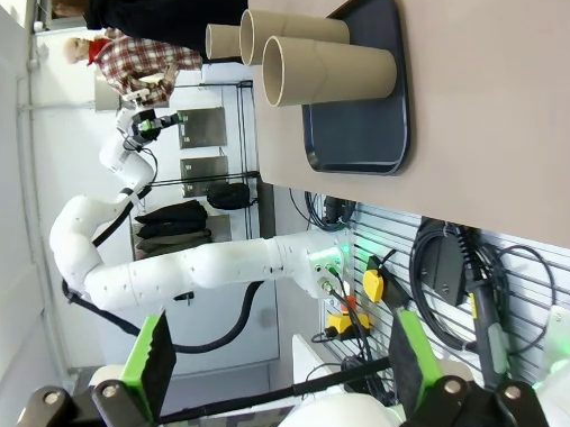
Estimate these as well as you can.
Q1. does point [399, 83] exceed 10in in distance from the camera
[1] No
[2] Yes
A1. [2] Yes

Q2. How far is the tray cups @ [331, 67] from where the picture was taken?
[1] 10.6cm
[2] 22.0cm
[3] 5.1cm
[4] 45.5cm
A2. [4] 45.5cm

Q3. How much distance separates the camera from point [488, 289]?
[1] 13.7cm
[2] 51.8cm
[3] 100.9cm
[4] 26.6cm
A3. [2] 51.8cm

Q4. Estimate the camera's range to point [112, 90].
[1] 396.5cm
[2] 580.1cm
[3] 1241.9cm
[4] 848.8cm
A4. [1] 396.5cm

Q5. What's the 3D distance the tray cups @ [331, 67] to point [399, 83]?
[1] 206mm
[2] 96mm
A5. [2] 96mm

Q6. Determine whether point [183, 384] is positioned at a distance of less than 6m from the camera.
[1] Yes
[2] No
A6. [1] Yes

